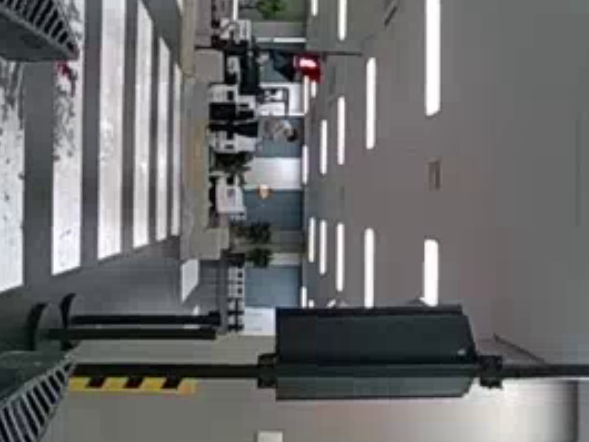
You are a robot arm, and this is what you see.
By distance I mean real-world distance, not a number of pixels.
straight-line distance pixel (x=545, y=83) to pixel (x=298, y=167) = 9.71m.
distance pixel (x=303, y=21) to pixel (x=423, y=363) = 11.24m.
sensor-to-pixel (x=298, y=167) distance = 12.33m.
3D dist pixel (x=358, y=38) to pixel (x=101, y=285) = 5.58m.
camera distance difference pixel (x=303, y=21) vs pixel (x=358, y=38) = 4.39m.
